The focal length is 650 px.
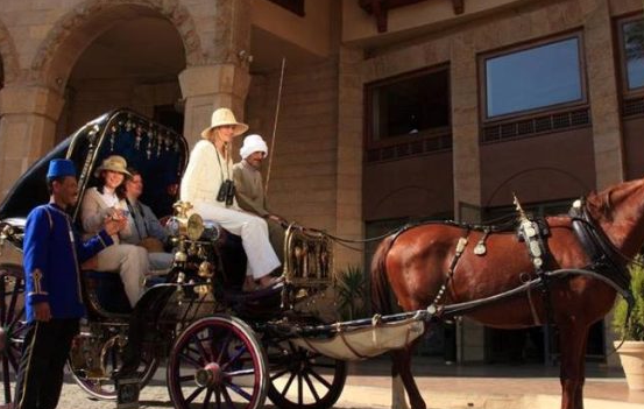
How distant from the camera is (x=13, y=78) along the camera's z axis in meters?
11.6

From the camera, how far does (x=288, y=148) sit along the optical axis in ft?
47.4

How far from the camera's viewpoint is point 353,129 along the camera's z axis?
46.4 ft

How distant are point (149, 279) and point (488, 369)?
6.73m

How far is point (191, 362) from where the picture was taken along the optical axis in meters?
4.90

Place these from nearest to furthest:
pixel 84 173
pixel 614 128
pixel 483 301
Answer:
pixel 483 301, pixel 84 173, pixel 614 128

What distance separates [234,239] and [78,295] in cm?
122

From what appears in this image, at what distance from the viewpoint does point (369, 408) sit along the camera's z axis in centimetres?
648

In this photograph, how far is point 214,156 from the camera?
17.7ft

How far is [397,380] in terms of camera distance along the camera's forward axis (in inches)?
187

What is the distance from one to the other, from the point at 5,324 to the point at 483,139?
31.6 ft

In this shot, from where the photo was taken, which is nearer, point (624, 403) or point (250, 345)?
point (250, 345)

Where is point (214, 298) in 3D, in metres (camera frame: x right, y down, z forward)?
(-0.82, 0.72, 5.00)

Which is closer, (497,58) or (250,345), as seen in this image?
(250,345)

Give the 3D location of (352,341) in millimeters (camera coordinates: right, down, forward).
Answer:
(212, 956, 4525)

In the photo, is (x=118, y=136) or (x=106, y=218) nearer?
(x=106, y=218)

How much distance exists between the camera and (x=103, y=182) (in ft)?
18.9

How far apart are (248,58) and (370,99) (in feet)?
14.3

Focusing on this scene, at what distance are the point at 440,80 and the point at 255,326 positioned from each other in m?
10.1

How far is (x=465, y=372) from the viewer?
31.9ft

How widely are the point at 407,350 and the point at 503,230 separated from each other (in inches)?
45.9

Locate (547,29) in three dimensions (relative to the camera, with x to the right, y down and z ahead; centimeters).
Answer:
(434, -335, 1219)

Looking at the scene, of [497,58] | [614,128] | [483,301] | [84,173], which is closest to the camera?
[483,301]
